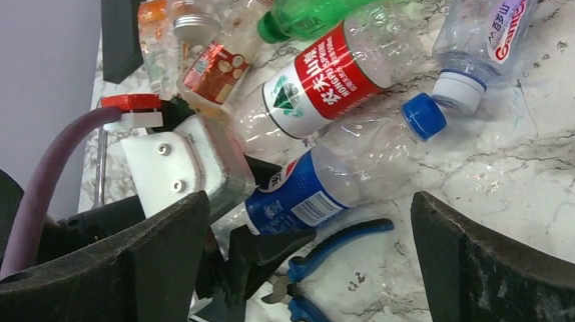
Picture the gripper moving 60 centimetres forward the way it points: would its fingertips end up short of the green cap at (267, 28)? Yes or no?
no
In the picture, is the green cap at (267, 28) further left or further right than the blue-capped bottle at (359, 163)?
left
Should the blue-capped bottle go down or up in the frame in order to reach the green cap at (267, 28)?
up
